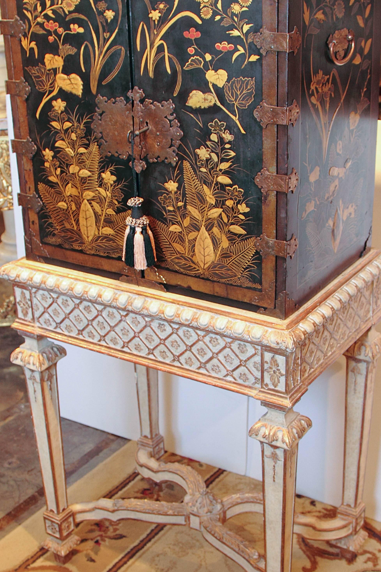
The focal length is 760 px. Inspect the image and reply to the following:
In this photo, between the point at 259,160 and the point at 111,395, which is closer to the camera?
the point at 259,160

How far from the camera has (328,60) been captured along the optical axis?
149 centimetres

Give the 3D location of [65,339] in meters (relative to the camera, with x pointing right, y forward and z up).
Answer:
(-0.31, 1.87, -0.13)

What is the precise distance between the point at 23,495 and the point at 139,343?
39.5 inches

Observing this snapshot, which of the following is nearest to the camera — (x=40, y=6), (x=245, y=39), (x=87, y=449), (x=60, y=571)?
(x=245, y=39)

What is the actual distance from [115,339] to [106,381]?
0.93m

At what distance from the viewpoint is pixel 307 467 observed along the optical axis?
7.78 feet

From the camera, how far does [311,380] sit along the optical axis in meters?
1.65

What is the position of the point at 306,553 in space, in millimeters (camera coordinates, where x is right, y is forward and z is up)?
(335, 2181, -770)

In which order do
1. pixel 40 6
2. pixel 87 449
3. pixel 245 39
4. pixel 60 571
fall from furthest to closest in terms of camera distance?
1. pixel 87 449
2. pixel 60 571
3. pixel 40 6
4. pixel 245 39

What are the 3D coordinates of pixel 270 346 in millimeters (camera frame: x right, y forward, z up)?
(160, 1512, -119)

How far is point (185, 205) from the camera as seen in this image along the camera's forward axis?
5.19ft

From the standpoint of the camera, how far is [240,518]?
233 cm

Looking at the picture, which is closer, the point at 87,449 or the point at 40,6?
the point at 40,6

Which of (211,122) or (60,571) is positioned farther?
(60,571)

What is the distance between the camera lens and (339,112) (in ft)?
5.19

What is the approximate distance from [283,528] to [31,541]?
2.96 ft

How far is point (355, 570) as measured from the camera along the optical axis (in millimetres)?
2109

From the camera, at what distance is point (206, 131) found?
1.49m

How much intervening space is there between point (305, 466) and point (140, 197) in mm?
1151

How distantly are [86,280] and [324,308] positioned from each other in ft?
1.81

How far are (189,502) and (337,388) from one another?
1.77 feet

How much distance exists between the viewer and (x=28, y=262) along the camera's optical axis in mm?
1883
